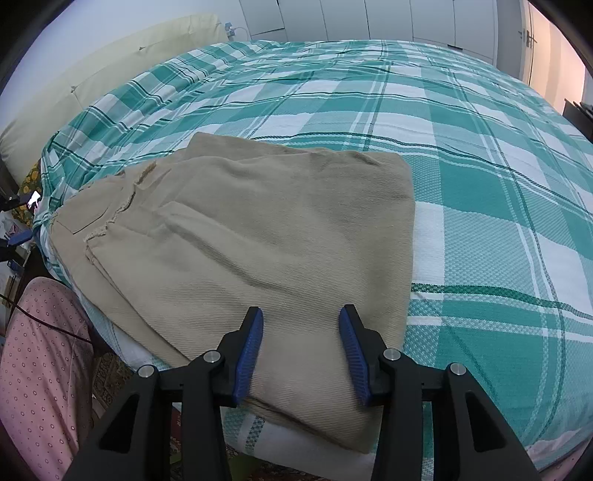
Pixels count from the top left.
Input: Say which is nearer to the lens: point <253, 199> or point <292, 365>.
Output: point <292, 365>
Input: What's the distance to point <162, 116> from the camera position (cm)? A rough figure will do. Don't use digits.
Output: fifty centimetres
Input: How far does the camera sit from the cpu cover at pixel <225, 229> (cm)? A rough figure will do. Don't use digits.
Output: cpu cover not found
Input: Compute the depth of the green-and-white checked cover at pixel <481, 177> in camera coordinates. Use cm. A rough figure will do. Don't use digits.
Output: sixteen centimetres
